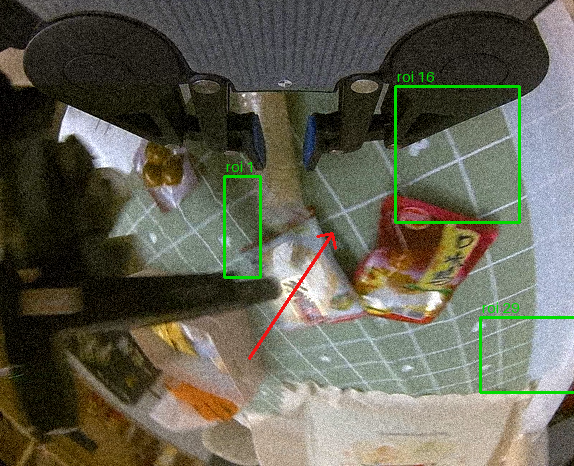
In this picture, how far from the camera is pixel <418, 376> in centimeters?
27.9cm

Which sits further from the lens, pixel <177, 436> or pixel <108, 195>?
Pixel <177, 436>

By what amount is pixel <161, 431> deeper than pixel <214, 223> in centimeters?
71.5cm

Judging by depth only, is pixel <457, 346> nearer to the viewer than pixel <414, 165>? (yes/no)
No

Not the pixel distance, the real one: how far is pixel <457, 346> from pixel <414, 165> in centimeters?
21.2cm

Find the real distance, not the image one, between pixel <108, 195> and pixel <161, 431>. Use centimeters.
145.0cm

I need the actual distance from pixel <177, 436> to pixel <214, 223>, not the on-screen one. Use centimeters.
143.2cm

